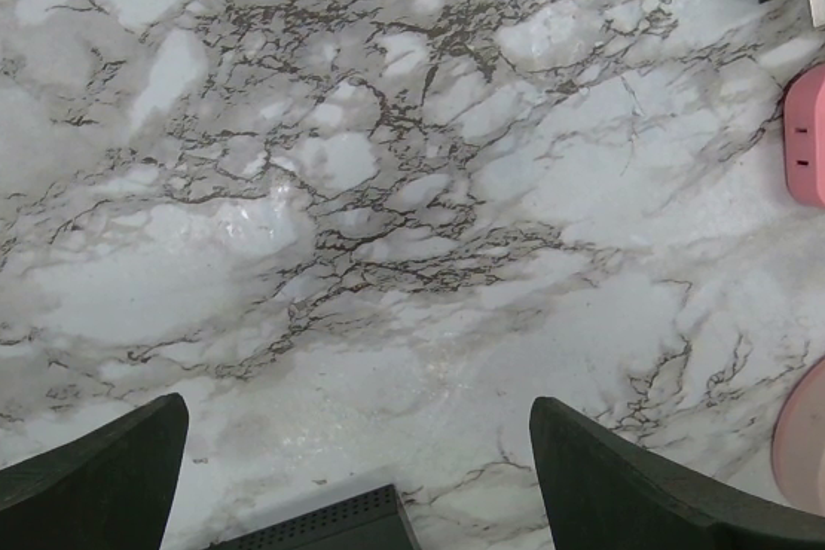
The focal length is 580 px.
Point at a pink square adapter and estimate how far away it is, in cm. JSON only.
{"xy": [819, 101], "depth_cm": 21.3}
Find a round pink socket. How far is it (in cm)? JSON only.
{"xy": [813, 443], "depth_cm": 24.4}
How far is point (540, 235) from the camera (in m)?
0.24
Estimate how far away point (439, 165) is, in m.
0.23
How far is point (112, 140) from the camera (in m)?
0.22
